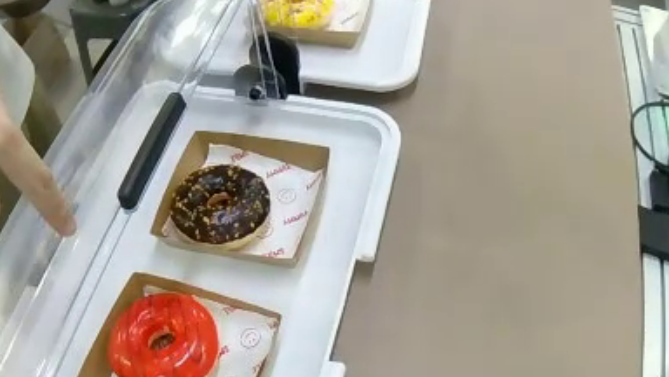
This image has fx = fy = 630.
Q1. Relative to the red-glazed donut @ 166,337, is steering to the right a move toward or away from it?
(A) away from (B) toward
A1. A

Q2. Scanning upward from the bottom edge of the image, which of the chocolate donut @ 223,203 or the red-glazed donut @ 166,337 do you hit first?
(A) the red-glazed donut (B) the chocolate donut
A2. A

